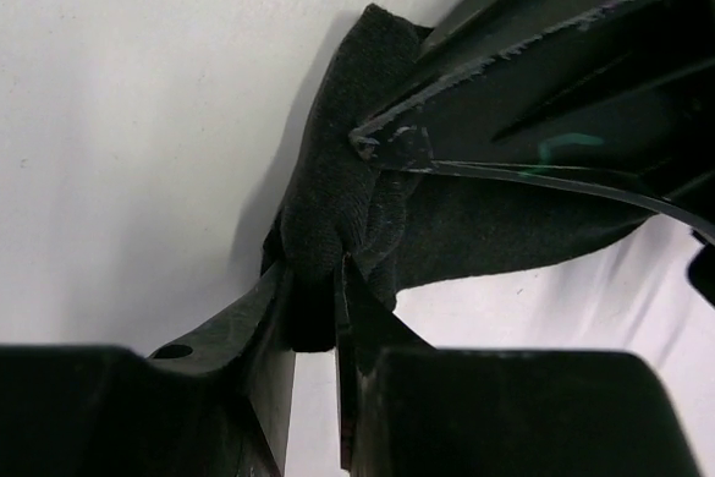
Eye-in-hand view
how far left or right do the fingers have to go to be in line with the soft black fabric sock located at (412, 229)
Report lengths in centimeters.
3.2 centimeters to the right

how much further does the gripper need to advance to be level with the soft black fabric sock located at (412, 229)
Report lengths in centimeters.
Approx. 1.6 centimeters

